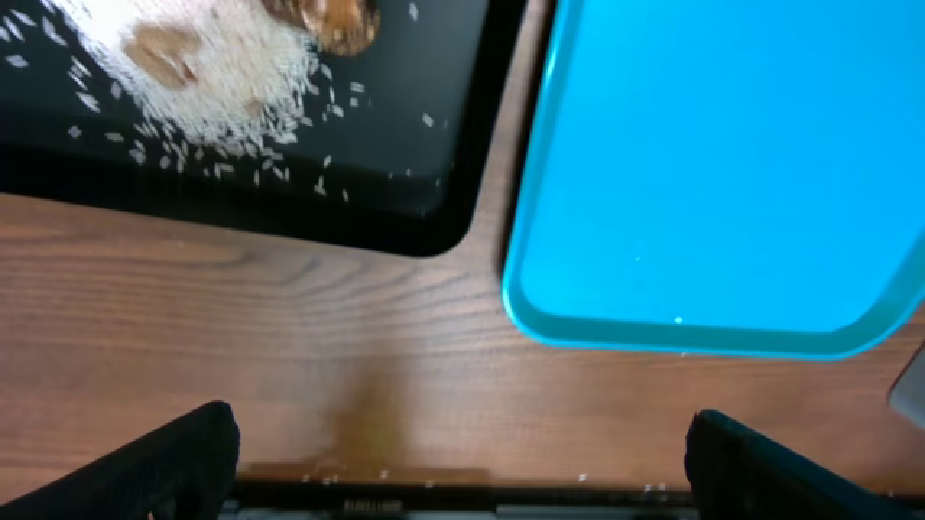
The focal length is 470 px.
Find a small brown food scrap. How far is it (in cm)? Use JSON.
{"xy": [162, 44], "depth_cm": 21.2}
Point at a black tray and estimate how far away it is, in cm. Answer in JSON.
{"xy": [431, 67], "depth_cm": 23.7}
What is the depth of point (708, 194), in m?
0.29
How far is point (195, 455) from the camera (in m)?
0.08
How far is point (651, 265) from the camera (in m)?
0.31
